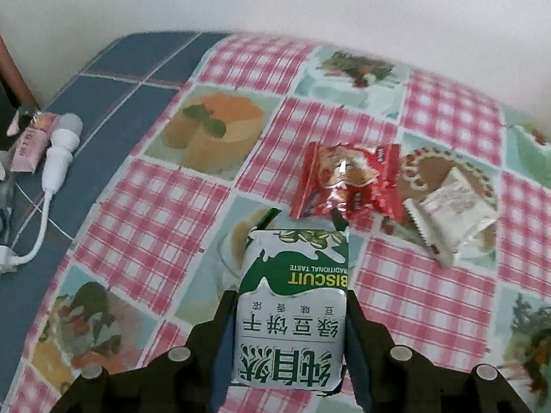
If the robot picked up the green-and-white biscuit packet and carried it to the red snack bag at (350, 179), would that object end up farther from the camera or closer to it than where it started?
Farther

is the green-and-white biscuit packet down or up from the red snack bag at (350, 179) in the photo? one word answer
Down

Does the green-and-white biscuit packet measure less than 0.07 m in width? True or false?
True

